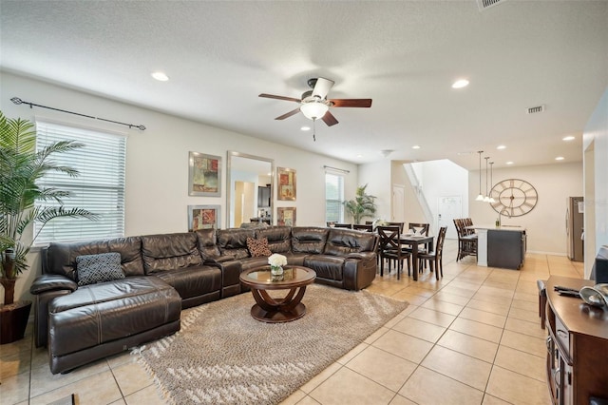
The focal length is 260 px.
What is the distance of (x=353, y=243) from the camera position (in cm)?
486

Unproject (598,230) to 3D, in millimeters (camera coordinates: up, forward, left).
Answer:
(-385, 3533, -4043)

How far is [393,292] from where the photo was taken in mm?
4062

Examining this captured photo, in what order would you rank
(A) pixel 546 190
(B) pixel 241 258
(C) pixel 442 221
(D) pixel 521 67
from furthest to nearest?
(C) pixel 442 221 → (A) pixel 546 190 → (B) pixel 241 258 → (D) pixel 521 67

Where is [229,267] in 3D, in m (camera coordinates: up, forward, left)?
(-0.95, 3.76, 1.09)

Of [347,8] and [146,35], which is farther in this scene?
[146,35]

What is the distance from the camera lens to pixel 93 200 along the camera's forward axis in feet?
11.6

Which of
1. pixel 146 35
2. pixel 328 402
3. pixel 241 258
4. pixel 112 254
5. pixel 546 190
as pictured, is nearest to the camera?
pixel 328 402

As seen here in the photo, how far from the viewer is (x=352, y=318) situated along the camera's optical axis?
305 cm

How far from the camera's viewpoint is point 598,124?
345cm

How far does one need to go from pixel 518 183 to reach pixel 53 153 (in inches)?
448

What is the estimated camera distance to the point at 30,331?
2771 millimetres

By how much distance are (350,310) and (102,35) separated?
12.6 feet

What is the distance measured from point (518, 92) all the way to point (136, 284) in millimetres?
5032

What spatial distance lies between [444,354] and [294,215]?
175 inches

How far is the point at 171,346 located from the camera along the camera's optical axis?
244 centimetres

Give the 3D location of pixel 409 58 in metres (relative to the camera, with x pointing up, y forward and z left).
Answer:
(1.40, 2.50, -1.03)

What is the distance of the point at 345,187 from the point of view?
26.4ft

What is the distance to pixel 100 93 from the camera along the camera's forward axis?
11.2 feet

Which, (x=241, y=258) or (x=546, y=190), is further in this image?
(x=546, y=190)

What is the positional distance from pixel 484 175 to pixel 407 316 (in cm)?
802

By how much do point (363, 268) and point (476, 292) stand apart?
1868 millimetres

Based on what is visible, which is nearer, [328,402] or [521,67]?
[328,402]
